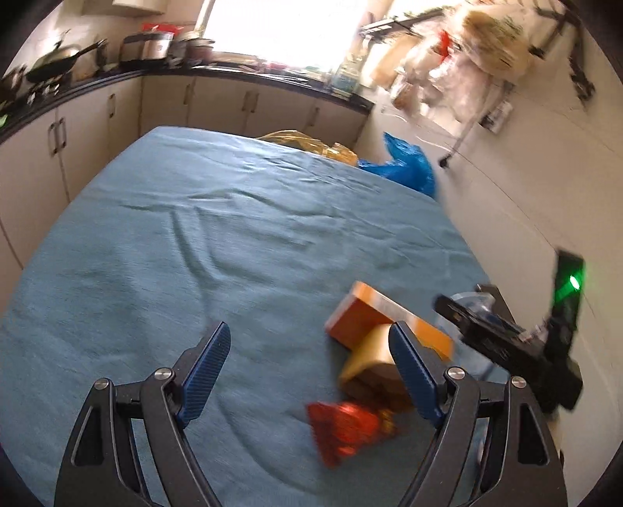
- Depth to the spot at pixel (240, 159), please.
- 36 cm
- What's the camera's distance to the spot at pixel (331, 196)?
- 36 cm
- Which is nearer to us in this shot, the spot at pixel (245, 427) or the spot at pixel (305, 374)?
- the spot at pixel (245, 427)
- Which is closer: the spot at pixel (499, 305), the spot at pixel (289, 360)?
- the spot at pixel (289, 360)
